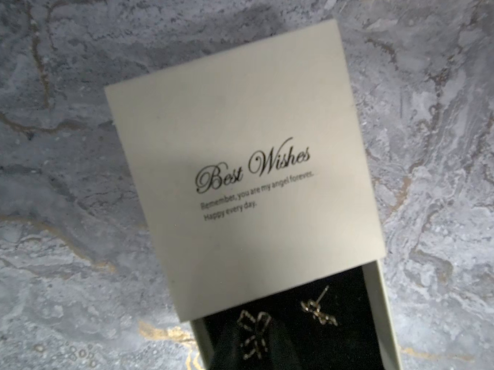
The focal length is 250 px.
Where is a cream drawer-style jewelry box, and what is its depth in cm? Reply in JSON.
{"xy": [238, 126], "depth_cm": 8.2}
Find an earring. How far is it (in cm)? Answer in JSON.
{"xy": [311, 305], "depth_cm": 12.0}
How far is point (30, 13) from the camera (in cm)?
10.7
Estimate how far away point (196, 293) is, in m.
0.086
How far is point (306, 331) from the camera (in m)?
0.122
